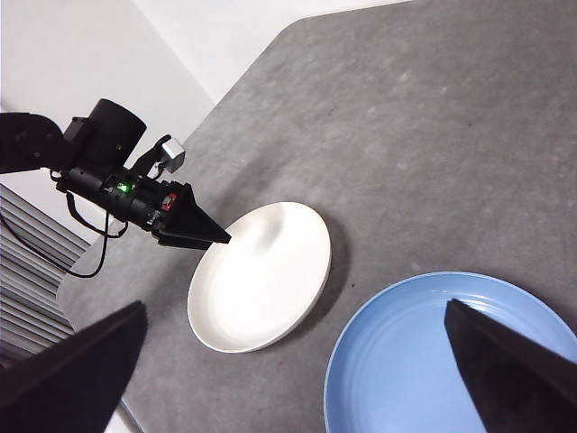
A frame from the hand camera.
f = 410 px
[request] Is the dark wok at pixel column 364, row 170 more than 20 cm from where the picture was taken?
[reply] This photo doesn't show any dark wok.
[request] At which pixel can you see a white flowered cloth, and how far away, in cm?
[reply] The camera can't see the white flowered cloth from here.
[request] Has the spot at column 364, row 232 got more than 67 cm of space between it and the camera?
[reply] nope
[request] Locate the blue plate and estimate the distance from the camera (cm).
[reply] column 442, row 360, 34 cm
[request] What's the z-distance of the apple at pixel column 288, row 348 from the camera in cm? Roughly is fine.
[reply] I don't see the apple anywhere in the frame.
